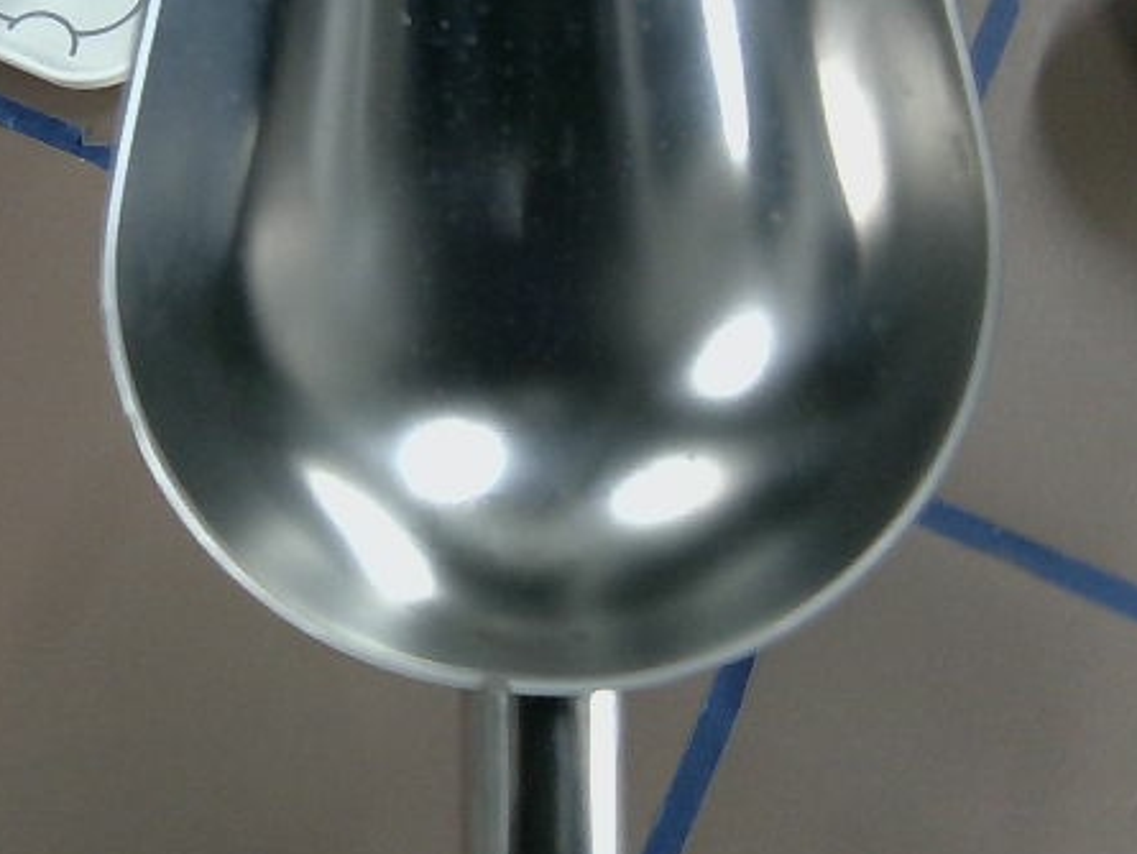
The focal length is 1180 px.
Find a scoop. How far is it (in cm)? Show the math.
Location: (548, 254)
Edge pixels: (108, 319), (987, 319)
Apparent size = 987 − 108 = 879 px
Real size ≈ 11.8 cm
Distance from the camera = focal length × real size / apparent size = 1180 × 11.8 / 879 = 15.8 cm
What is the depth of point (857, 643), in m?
0.343
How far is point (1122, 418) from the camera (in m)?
0.354
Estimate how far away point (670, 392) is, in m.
0.166
